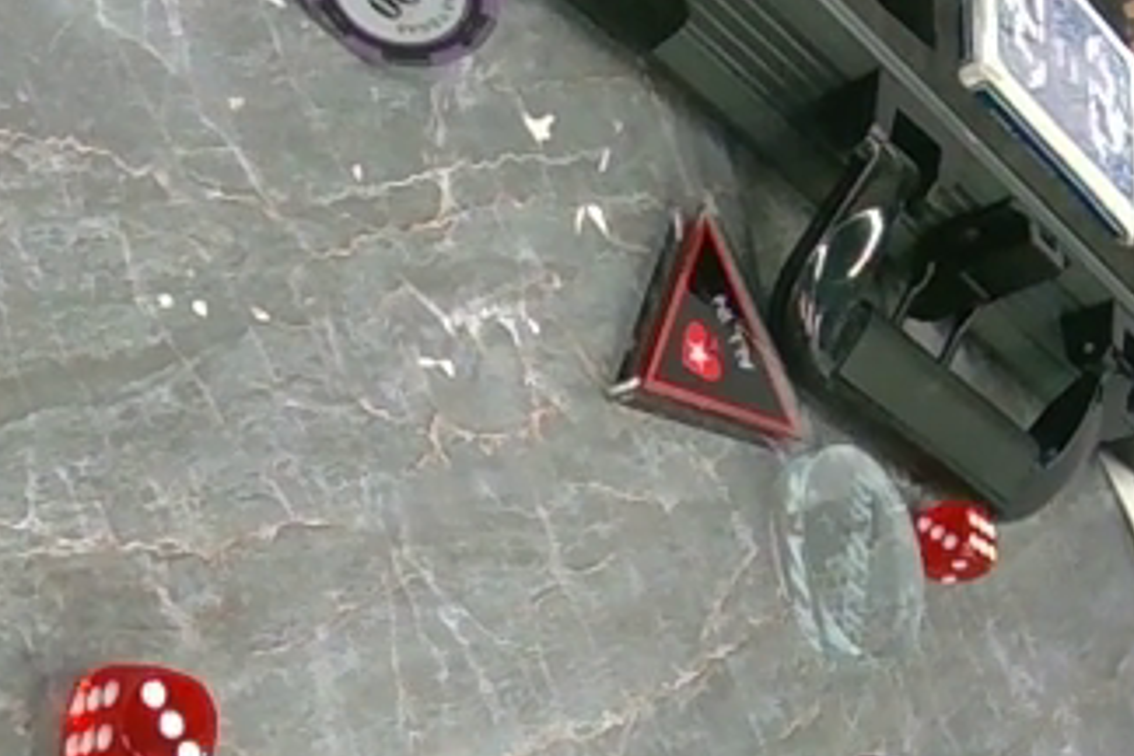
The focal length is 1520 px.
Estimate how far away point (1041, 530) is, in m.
0.48
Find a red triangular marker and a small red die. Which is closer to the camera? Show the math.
Red triangular marker: at (705, 337), depth ≈ 36.3 cm
Small red die: at (138, 726), depth ≈ 22.6 cm
Depths: 22.6 < 36.3
Answer: small red die
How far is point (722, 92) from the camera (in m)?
0.38
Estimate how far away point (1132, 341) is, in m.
0.44
